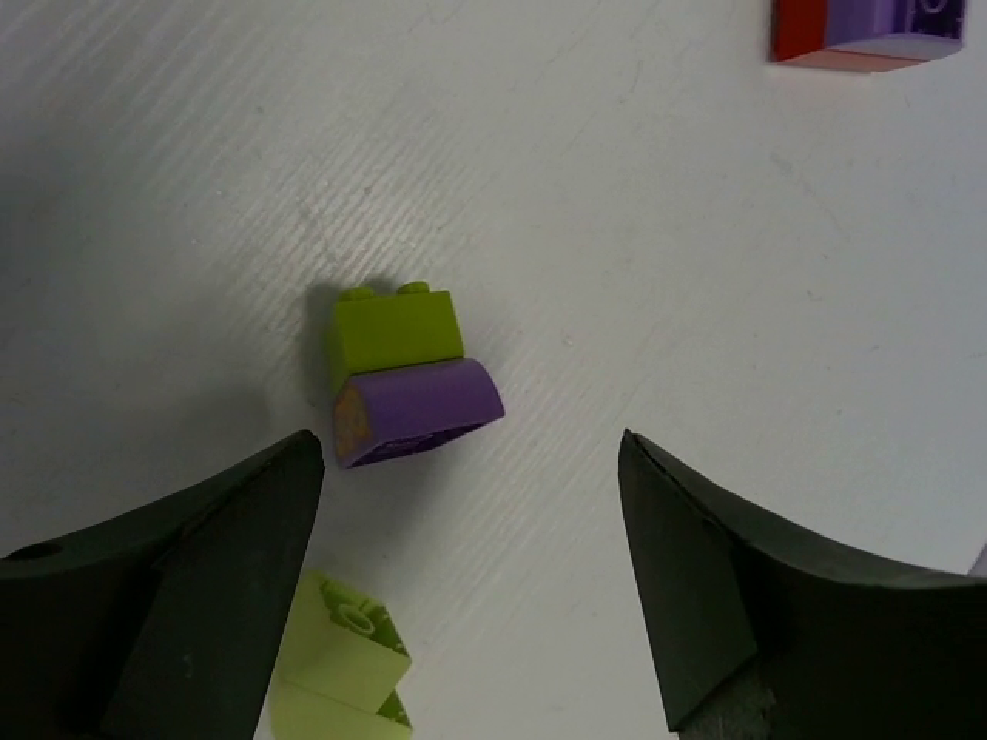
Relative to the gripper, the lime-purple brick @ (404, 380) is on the left.
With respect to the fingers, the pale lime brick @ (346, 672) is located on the left.
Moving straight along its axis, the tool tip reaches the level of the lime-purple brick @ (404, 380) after one centimetre.
